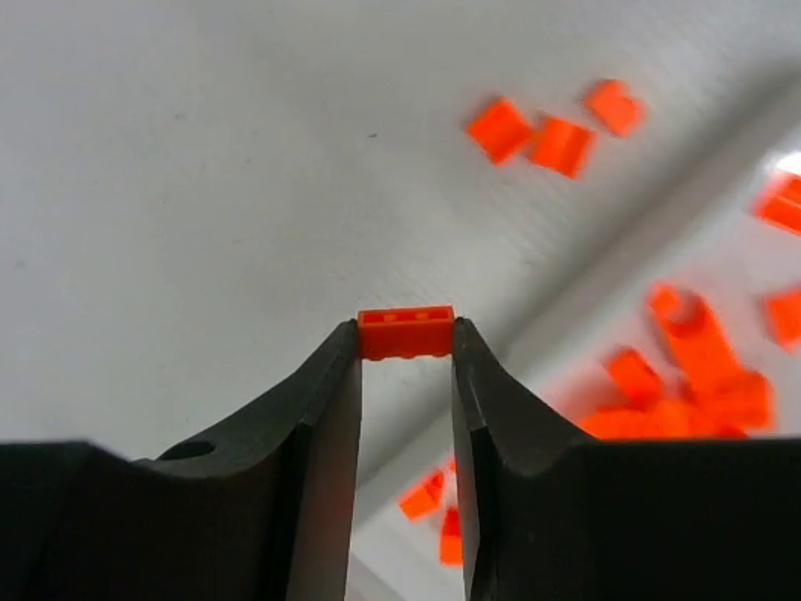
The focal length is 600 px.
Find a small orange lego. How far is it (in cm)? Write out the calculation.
Location: (503, 132)
Edges: (482, 113), (520, 150)
Size in pixels = sqrt((520 - 482)^2 + (150 - 113)^2) = 53 px
True size: about 1.6 cm
Distance = focal length * true size / size in pixels = 600 * 1.6 / 53 = 18.1 cm
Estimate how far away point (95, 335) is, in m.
0.239
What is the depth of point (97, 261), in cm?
22.9
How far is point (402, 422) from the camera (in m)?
0.225
